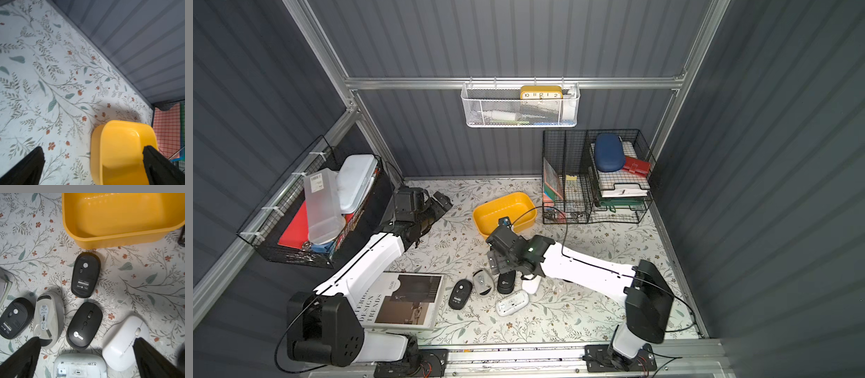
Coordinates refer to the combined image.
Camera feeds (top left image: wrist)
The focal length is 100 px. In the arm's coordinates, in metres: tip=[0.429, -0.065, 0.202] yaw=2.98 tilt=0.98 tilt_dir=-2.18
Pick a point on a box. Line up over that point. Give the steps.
Box: at (121, 144)
Where the gripper would land: (49, 142)
Offset right in the image ≈ 0.228 m
Offset up in the image ≈ -0.011 m
Image right, in the arm's axes = (cos(yaw), sin(yaw)) = (cos(2.98), sin(2.98)) = (-0.987, 0.161)
Image up, in the arm's axes = (-sin(yaw), cos(yaw)) = (-0.161, -0.987)
Move = offset right × image right + offset up × image up = 0.228 × (-0.987, 0.161) + (-0.011) × (-0.161, -0.987) = (-0.223, 0.048) m
New position = tip + move = (0.429, -0.065) + (-0.223, 0.048) = (0.206, -0.017) m
Length of the move = √((-0.223)² + 0.048²) = 0.228 m
Lined up before the move (within 0.02 m)? 0.228 ≥ 0.02, so no
